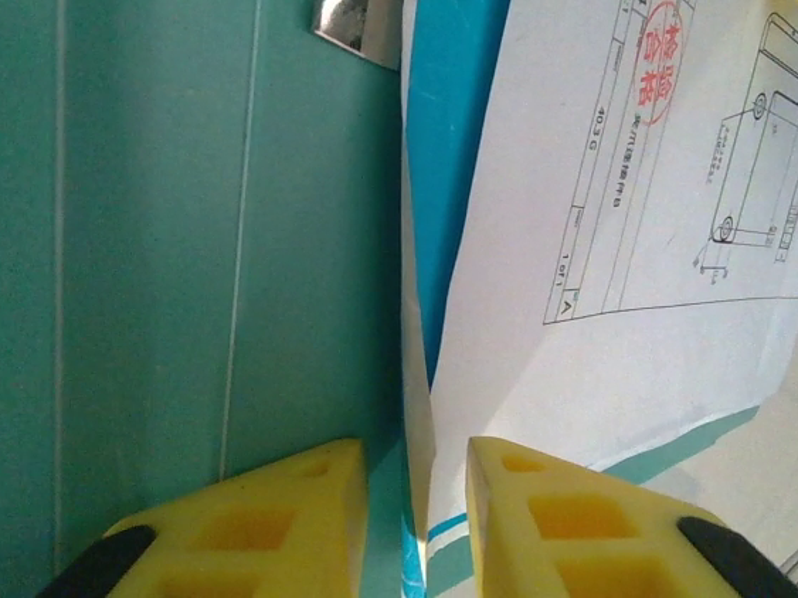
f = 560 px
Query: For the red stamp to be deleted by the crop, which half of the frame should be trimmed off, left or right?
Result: right
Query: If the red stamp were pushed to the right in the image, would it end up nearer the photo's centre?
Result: no
